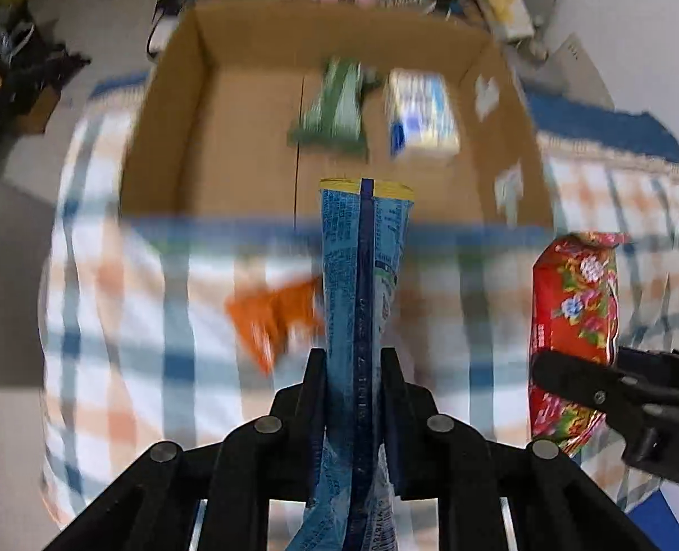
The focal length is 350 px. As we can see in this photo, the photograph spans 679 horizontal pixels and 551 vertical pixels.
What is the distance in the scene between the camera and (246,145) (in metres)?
0.348

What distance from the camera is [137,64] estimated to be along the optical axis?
120.1 cm

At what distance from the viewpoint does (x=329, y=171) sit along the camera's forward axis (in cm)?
35.3

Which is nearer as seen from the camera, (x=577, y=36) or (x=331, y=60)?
(x=331, y=60)

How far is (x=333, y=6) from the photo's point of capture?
27.6 centimetres

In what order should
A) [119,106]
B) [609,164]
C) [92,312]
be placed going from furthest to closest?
[609,164] → [119,106] → [92,312]

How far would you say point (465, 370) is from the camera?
29.1cm

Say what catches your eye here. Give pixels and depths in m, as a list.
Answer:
- white pack (423, 117): 0.328 m
- open cardboard box (167, 110): 0.279 m
- long blue packet (360, 289): 0.109 m
- green pack (335, 110): 0.349 m

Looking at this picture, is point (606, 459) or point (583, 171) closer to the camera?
point (606, 459)

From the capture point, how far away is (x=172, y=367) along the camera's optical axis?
277mm

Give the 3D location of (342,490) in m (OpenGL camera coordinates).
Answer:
(0.001, -0.068, -0.093)

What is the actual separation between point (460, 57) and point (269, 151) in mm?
257

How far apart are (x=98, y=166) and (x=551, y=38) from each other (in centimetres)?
148.7

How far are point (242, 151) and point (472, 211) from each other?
0.860 ft

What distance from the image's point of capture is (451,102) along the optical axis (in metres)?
0.385

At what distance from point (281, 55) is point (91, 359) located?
1.295ft

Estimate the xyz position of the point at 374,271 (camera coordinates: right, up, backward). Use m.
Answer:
(0.011, 0.001, -0.110)

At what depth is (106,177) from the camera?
315 mm
